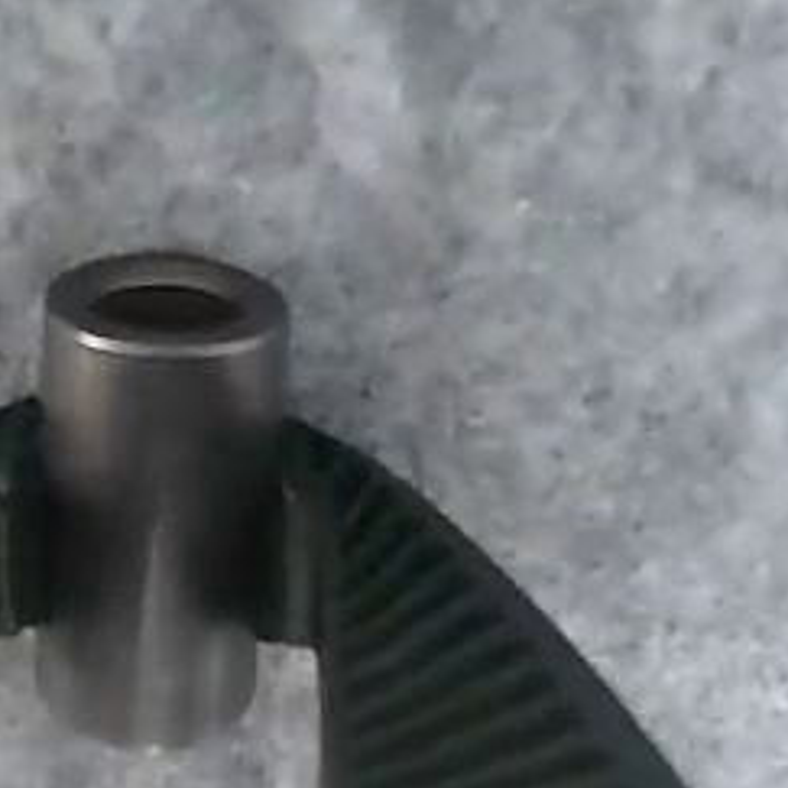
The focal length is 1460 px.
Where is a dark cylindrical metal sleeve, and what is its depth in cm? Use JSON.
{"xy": [163, 358], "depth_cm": 10.3}
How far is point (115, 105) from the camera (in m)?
0.112
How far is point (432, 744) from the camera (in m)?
0.090
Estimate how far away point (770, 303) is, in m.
0.119
